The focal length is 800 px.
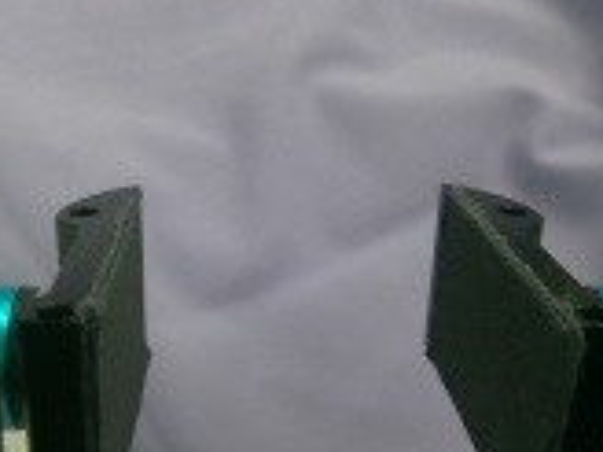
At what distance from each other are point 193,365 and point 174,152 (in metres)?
0.049

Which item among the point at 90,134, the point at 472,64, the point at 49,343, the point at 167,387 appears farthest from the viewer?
the point at 472,64

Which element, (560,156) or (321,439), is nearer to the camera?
(321,439)

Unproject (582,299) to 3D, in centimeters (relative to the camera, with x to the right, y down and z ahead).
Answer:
(2.7, 0.7, 8.0)

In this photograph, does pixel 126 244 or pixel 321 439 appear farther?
pixel 321 439

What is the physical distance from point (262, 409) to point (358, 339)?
24 mm

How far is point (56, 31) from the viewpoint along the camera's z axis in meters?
0.177

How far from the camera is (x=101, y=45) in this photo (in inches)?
7.01

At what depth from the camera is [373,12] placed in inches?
8.32

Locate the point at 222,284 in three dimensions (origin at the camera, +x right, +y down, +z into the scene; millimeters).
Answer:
(-15, 11, 148)

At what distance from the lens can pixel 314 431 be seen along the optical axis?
0.135 meters

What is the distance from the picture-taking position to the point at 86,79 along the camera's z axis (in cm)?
17.0

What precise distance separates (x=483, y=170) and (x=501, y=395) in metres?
0.101

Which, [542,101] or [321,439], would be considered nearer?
[321,439]

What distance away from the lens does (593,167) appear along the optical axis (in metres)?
0.190

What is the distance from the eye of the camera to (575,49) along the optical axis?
223mm

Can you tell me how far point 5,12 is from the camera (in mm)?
176

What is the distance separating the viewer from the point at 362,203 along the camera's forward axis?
169mm

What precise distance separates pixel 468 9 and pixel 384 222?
0.085 m

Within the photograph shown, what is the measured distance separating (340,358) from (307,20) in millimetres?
94

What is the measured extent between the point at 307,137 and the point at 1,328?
10.9cm

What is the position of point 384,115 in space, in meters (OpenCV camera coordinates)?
(0.018, -0.025, 0.186)

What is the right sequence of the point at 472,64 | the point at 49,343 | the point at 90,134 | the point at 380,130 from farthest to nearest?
the point at 472,64 > the point at 380,130 > the point at 90,134 > the point at 49,343
